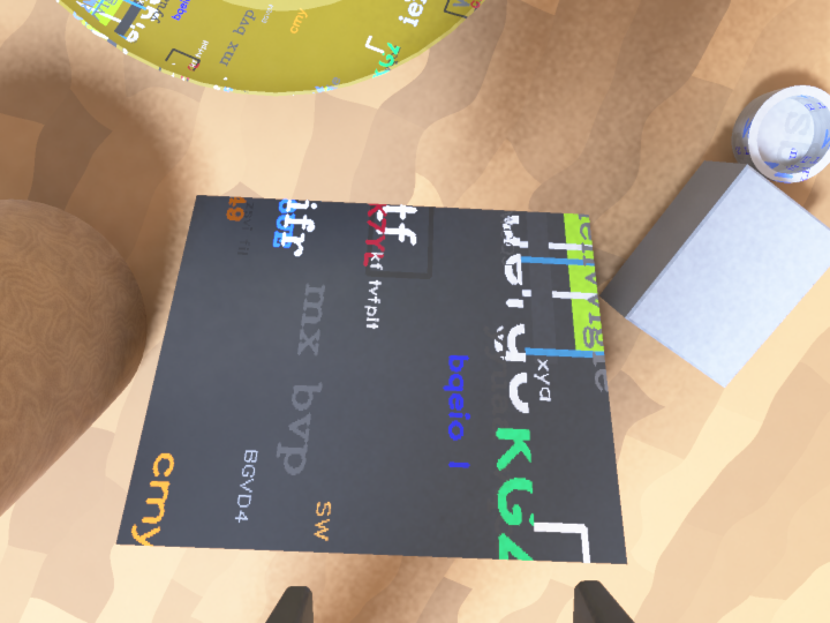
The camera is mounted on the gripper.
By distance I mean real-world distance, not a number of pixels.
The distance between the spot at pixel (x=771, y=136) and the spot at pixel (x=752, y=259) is 52 mm.
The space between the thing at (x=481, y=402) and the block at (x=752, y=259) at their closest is 8 mm.
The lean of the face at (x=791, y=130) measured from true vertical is 90 degrees.
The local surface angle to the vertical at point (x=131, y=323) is 3 degrees.
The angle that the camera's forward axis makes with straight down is 15 degrees.
